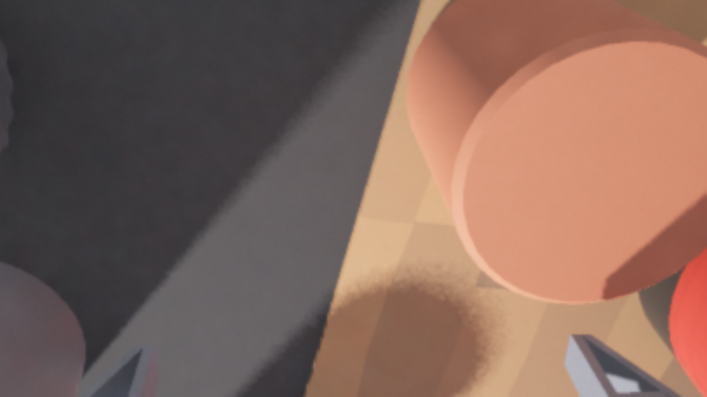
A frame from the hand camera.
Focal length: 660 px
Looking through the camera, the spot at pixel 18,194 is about 142 mm away.
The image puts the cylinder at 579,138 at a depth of 96 mm.
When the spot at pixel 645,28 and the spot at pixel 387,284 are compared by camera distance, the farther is the spot at pixel 387,284.
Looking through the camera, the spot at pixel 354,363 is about 171 mm away.
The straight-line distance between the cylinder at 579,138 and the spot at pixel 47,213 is 112 mm.
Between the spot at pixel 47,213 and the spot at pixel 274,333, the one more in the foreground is the spot at pixel 47,213.
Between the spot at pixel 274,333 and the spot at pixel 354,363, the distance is 22 mm.
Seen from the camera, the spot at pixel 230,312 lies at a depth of 162 mm.
